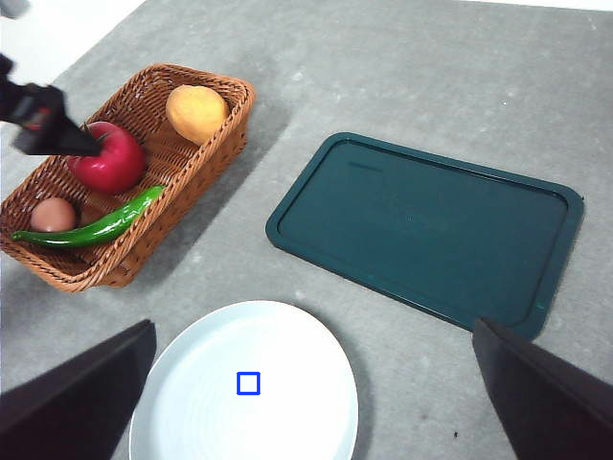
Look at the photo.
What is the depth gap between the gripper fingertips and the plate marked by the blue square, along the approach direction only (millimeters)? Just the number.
185
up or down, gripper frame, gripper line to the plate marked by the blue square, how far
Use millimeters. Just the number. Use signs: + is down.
179
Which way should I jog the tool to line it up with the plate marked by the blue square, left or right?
left
